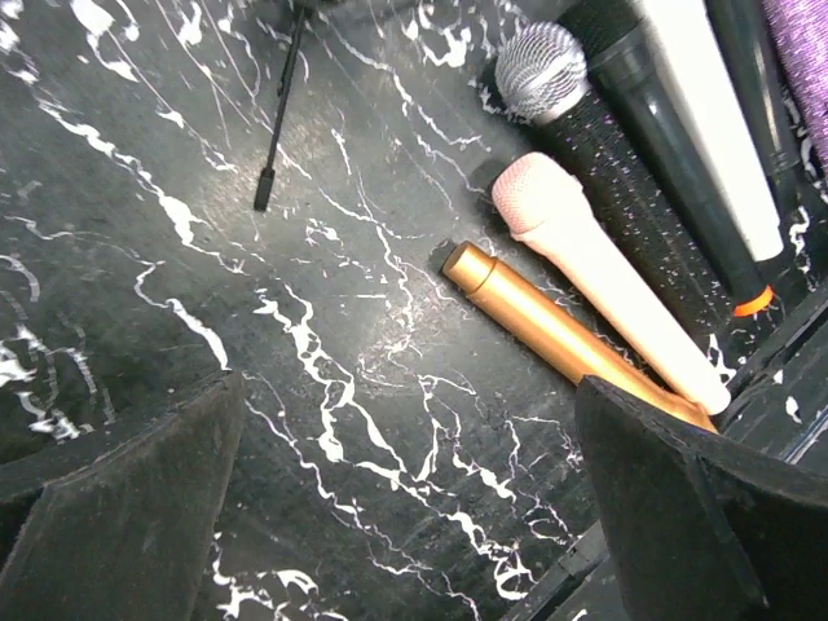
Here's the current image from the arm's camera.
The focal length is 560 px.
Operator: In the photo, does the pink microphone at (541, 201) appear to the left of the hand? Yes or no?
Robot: no
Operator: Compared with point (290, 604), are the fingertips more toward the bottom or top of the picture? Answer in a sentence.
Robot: The fingertips are closer to the top edge than point (290, 604).
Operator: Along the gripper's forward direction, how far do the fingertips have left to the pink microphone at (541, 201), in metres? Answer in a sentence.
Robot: Projected onto the approach axis, the distance from the fingertips to the pink microphone at (541, 201) comes to 0.176 meters.
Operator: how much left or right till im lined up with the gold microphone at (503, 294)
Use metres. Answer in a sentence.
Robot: Compared with the fingertips, the gold microphone at (503, 294) sits off to the side by 0.055 meters to the right.
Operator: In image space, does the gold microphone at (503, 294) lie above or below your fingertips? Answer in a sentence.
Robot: In the picture, the gold microphone at (503, 294) is above the fingertips.
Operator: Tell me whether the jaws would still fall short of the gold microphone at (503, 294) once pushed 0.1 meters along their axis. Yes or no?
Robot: yes
